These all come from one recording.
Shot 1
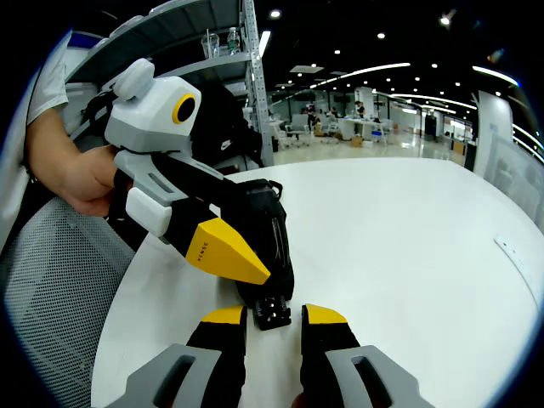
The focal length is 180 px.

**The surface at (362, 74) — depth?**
376.1 cm

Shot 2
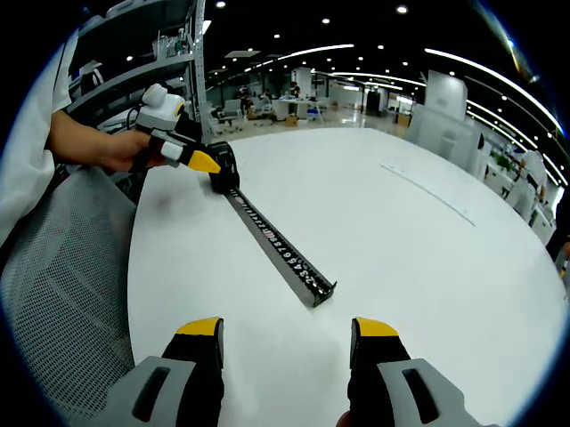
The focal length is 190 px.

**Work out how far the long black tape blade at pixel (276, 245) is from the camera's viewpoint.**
21.2 cm

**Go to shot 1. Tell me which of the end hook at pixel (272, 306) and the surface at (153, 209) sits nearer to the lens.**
the surface at (153, 209)

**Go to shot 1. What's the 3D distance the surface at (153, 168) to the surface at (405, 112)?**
628.7 cm

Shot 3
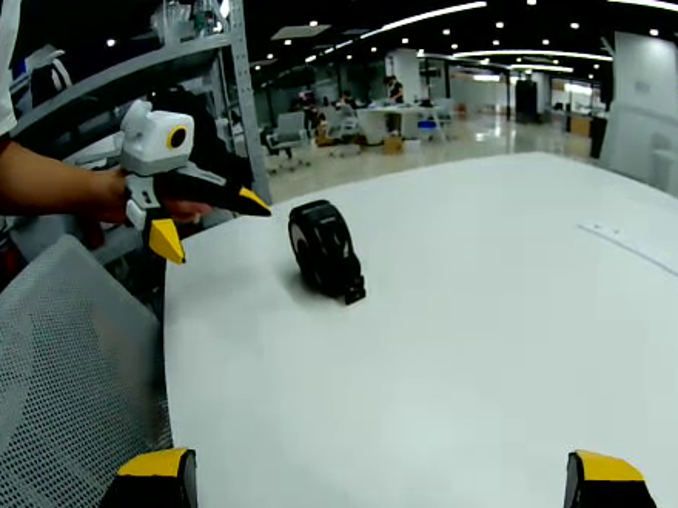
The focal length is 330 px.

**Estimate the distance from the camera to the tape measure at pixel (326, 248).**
31.7 cm

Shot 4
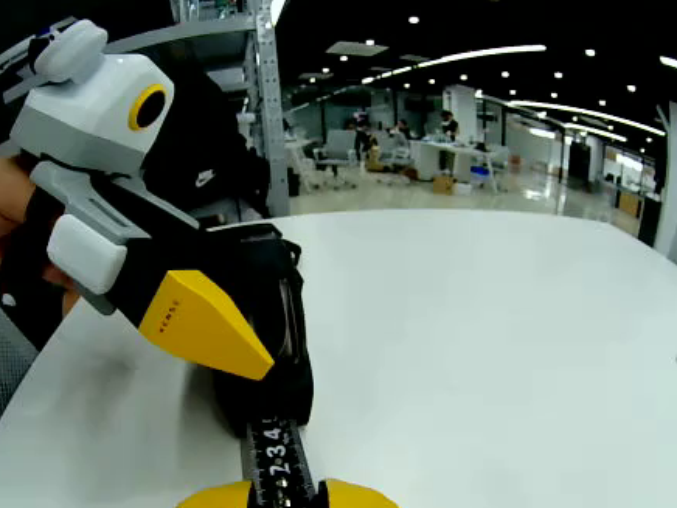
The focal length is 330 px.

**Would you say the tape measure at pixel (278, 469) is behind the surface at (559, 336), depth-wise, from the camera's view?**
no

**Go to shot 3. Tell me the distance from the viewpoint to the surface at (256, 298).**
35.6 cm

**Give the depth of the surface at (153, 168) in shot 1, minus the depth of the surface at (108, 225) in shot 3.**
-108.8 cm

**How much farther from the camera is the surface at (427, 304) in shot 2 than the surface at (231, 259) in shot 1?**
5.3 cm

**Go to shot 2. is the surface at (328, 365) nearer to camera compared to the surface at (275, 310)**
yes

